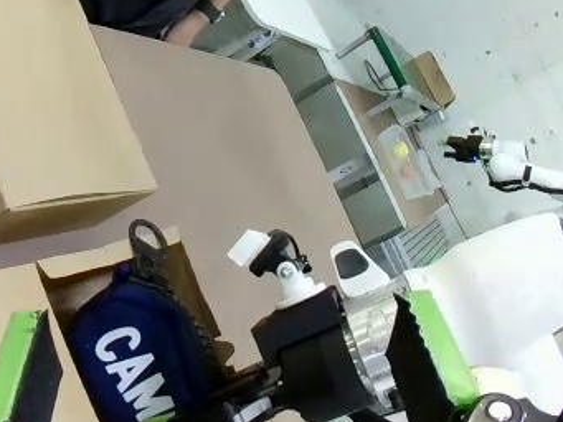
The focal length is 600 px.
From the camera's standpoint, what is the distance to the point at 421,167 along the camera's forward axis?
262.1 cm

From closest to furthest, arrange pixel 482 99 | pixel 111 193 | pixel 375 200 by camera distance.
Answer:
pixel 111 193
pixel 375 200
pixel 482 99

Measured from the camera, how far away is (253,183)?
91.5 centimetres

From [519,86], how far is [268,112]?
2.611 metres

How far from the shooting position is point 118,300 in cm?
43.0

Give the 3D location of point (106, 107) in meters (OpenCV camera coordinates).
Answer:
(-0.155, -0.091, 0.510)

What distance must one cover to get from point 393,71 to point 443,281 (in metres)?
1.898

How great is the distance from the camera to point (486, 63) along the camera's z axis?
329.3cm

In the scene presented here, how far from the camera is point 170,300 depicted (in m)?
0.441

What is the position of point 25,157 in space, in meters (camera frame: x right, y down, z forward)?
(-0.181, -0.037, 0.396)

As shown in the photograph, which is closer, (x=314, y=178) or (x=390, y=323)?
(x=390, y=323)

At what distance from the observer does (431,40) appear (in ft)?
11.159

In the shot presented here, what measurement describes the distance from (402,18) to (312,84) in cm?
97.8

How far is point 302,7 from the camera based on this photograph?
1.734 meters

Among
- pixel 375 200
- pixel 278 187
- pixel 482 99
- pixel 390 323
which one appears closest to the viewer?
pixel 390 323

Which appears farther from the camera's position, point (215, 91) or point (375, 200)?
point (375, 200)

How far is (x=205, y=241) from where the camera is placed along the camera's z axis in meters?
0.730

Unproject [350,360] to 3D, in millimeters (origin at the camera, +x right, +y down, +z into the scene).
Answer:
(48, 101, 398)

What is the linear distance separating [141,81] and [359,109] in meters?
1.504

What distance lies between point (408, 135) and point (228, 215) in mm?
1950

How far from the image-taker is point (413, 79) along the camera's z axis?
97.51 inches

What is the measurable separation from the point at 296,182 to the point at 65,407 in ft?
2.467

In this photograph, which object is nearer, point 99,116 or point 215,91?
point 99,116
